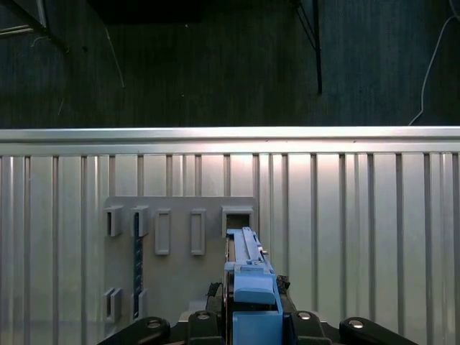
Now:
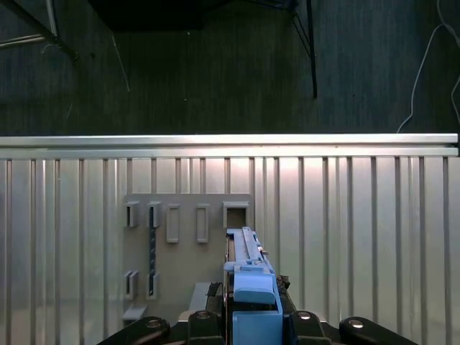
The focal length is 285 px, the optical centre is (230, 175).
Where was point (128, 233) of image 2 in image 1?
[109, 244]
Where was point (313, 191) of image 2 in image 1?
[328, 193]
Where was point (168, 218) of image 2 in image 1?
[157, 225]
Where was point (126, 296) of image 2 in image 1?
[107, 319]
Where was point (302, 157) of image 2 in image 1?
[315, 154]
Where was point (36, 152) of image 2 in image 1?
[3, 148]
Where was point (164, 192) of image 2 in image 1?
[153, 195]
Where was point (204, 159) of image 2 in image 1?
[200, 156]
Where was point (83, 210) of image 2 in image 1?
[58, 216]
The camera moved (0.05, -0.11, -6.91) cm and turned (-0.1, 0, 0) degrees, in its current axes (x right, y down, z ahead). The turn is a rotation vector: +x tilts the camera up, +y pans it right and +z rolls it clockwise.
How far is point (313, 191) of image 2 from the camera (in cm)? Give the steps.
Match in image 1: (328, 193)
Lens distortion: small
Without the rotation = (328, 193) rotated by (0.1, 0, 0) degrees = (328, 193)
Shift in x = 328 - 313 = 15 px
Pixels from centre = 328 - 230 = 98 px
Depth = (focal length · move right - pixels from centre · move ahead) / shift = (285 · 0.05 - 98 · (-6.91)) / 15 = (14.25 - (-677.18)) / 15 = 691.43 / 15 = 46.1 cm
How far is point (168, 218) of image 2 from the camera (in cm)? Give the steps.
Match in image 1: (157, 225)
Lens distortion: small
Without the rotation = (157, 225) rotated by (0.1, 0, 0) degrees = (157, 224)
Shift in x = 157 - 168 = -11 px
Pixels from centre = 157 - 230 = -73 px
Depth = (focal length · move right - pixels from centre · move ahead) / shift = (285 · 0.05 - (-73) · (-6.91)) / (-11) = (14.25 - 504.43) / (-11) = -490.18 / (-11) = 44.6 cm
